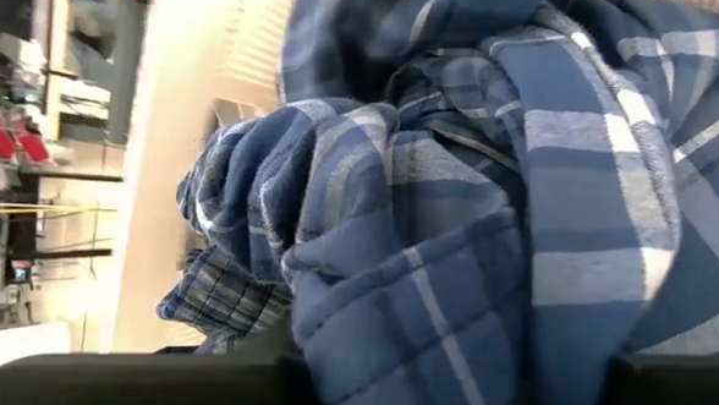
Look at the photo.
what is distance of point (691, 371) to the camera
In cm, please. 3.5
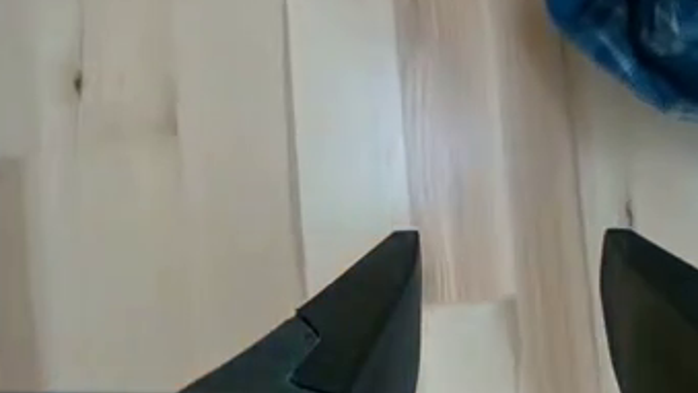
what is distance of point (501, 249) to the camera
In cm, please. 28.0
